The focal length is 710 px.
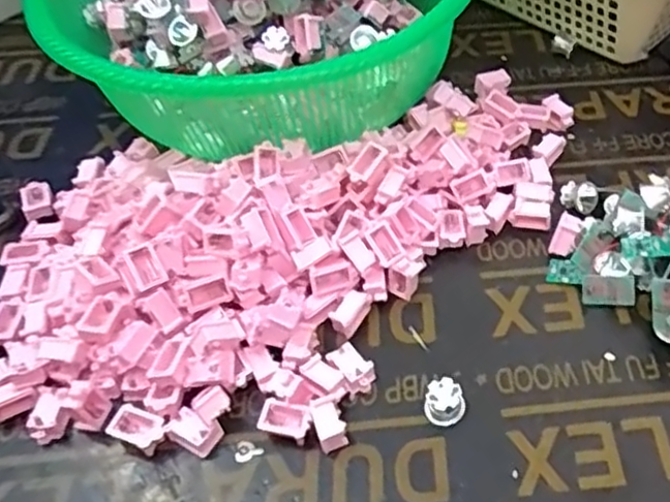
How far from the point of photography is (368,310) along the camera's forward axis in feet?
1.512

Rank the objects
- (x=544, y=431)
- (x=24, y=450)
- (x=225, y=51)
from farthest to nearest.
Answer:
(x=225, y=51)
(x=24, y=450)
(x=544, y=431)

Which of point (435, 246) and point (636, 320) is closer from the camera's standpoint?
point (636, 320)

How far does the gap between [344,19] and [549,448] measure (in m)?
0.348

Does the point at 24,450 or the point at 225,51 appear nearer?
the point at 24,450

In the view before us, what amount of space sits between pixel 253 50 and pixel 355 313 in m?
0.220

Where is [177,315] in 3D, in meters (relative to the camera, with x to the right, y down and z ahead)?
(-0.091, 0.037, 0.450)

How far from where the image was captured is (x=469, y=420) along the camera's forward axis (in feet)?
1.345

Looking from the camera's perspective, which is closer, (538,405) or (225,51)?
(538,405)

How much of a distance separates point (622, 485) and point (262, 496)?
194 mm

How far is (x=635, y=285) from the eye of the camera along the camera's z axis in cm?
43.6

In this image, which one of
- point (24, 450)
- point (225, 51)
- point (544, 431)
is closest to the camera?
point (544, 431)

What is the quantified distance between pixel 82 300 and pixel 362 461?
0.194m

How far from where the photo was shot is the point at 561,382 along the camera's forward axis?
1.364 feet

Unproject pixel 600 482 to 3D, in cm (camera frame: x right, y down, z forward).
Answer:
(14.4, 12.6, 37.8)

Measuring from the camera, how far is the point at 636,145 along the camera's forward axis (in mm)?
529

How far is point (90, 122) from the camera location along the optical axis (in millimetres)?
614

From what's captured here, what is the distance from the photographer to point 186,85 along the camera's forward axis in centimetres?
43.7

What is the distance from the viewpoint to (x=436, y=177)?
0.495 m

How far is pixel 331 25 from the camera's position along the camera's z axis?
0.544m

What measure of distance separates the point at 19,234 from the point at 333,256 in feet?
0.734

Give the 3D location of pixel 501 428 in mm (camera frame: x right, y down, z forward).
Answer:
(96, 101, 404)

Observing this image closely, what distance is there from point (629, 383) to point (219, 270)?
255mm
